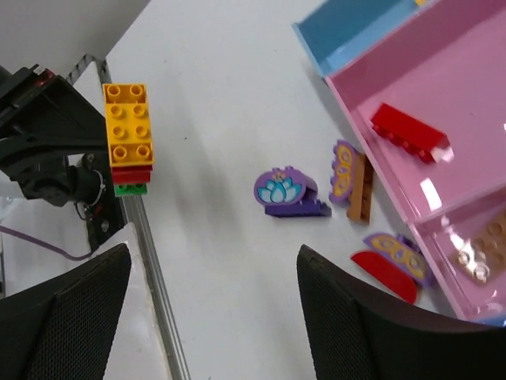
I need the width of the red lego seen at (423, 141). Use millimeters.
about 25 millimeters
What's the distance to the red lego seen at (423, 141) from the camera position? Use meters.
about 0.285 meters
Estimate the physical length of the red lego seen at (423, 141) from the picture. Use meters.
about 0.068 meters
